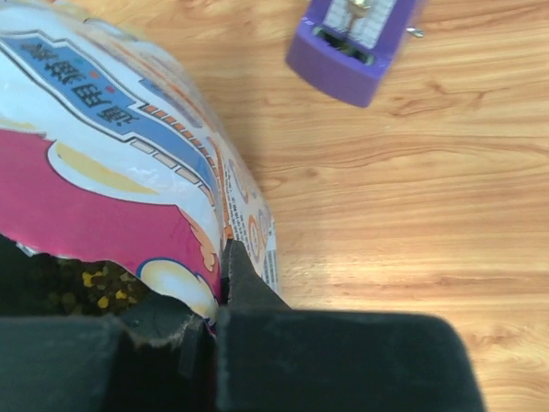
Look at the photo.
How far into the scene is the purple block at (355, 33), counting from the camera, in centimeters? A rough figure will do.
30cm

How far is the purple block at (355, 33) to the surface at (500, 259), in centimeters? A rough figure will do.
25cm

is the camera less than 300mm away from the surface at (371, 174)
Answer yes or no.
no

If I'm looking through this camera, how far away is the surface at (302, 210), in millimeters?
390mm

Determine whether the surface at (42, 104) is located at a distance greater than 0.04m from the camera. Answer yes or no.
yes

